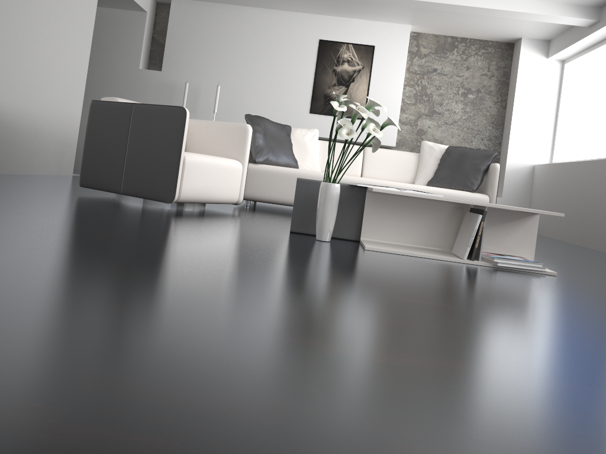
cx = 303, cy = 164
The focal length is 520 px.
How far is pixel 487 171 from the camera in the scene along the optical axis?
15.2 feet

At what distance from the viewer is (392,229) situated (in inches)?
115

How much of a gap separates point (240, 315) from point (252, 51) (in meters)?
6.17

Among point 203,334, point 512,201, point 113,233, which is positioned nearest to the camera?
point 203,334

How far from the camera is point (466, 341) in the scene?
3.96 feet

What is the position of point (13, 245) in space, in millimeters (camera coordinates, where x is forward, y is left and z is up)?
(1597, 886, -249)

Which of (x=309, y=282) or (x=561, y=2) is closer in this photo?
(x=309, y=282)

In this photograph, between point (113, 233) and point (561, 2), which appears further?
point (561, 2)

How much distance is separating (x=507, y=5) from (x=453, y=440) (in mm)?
5602

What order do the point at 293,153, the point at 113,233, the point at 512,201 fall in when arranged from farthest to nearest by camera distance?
the point at 512,201 > the point at 293,153 > the point at 113,233

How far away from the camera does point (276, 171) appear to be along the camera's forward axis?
4482 millimetres

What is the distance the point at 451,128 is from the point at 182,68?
3.75 m

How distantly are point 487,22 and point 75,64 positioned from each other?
479 centimetres

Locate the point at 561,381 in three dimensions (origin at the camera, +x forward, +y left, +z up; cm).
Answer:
(101, -50, -42)

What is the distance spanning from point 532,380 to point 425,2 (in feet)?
17.0

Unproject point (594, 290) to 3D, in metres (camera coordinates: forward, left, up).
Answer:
(2.29, -1.28, -0.55)

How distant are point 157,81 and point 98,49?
37.1 inches

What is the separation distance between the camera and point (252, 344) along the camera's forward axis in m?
0.99

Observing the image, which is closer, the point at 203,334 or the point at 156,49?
the point at 203,334

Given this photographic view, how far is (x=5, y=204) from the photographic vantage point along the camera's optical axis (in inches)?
99.9

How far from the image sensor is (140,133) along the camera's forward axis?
3381 mm

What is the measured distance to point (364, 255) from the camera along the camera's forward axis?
244 centimetres

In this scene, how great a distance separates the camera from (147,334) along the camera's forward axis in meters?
0.96
